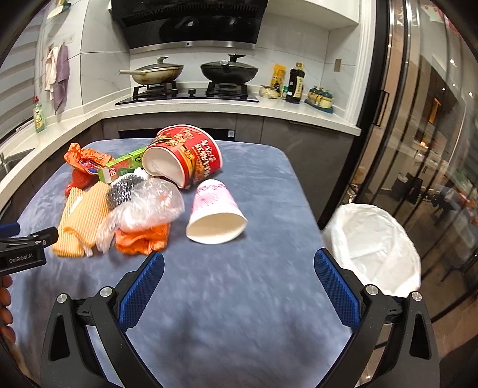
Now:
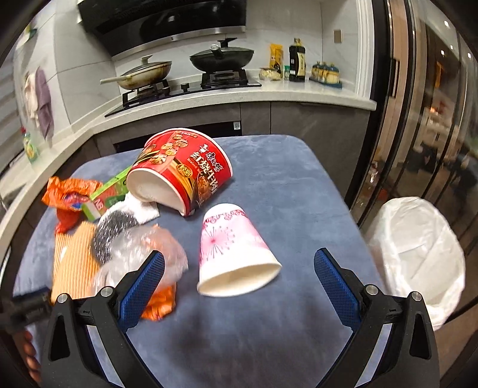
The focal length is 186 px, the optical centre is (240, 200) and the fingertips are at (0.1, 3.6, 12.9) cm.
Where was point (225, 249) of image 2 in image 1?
[210, 203]
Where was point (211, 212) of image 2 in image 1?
[203, 184]
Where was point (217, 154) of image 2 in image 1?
[213, 148]
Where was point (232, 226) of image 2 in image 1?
[217, 193]
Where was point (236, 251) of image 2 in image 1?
[218, 205]
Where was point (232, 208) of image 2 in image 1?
[219, 183]
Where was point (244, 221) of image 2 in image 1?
[226, 191]
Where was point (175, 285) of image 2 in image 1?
[169, 227]
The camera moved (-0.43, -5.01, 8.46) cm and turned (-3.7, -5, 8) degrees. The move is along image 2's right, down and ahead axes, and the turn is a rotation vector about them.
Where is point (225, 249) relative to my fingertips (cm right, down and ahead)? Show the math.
Match in image 1: (210, 203)
Lens distortion: small
Without the rotation = (210, 203) rotated by (3.7, 5, -8) degrees = (226, 194)
Shift in y = 194 − 249 = -55 px
Pixels from centre = 194 − 200 = -6 px
Depth = (focal length × move down − pixels from centre × move ahead) / shift = (186 × (-5.01) − (-6) × 8.46) / (-55) = (-931.86 − (-50.76)) / (-55) = -881.1 / (-55) = 16.0 cm
Right of the camera = (x − centre x) × depth / focal length = (225 − 240) × 16.0 / 186 = -1.3 cm
Down from the camera = (y − centre y) × depth / focal length = (249 − 200) × 16.0 / 186 = 4.2 cm
Offset = (right, down, depth) − fingertips = (-1.3, 4.2, 16.0) − (0.1, 3.6, 12.9) = (-1.4, 0.6, 3.1) cm
Between the fingers? no
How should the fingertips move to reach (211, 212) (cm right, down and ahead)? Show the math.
Match in image 1: (203, 184)
Lens distortion: small
Without the rotation = (203, 184) rotated by (3.7, 5, -8) degrees = (217, 176)
Shift in y = 176 − 212 = -36 px
Pixels from centre = 176 − 200 = -24 px
Depth = (focal length × move down − pixels from centre × move ahead) / shift = (186 × (-5.01) − (-24) × 8.46) / (-36) = (-931.86 − (-203.04)) / (-36) = -728.82 / (-36) = 20.2 cm
Right of the camera = (x − centre x) × depth / focal length = (211 − 240) × 20.2 / 186 = -3.1 cm
Down from the camera = (y − centre y) × depth / focal length = (212 − 200) × 20.2 / 186 = 1.3 cm
Offset = (right, down, depth) − fingertips = (-3.1, 1.3, 20.2) − (0.1, 3.6, 12.9) = (-3.2, -2.3, 7.3) cm
Between the fingers? no
